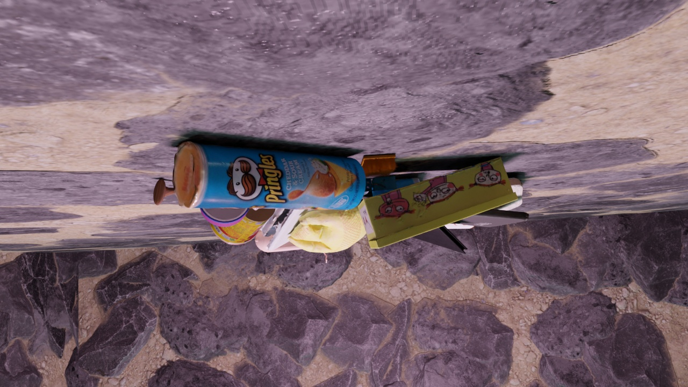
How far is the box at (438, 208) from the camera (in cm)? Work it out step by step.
Edges: (364, 225), (511, 180)
Real size ≈ 23.9 cm
Size in pixels = √((511 − 364)² + (225 − 180)²) = 154 px
Focal length ≈ 490 px
Depth = focal length × real size ÷ size in pixels = 490 × 23.9 ÷ 154 = 76.0 cm
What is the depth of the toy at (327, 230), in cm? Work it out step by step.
Edges: (288, 236), (365, 233)
Real size ≈ 13.7 cm
Size in pixels = √((365 − 288)² + (236 − 233)²) = 77 px
Depth = focal length × real size ÷ size in pixels = 490 × 13.7 ÷ 77 = 87.2 cm
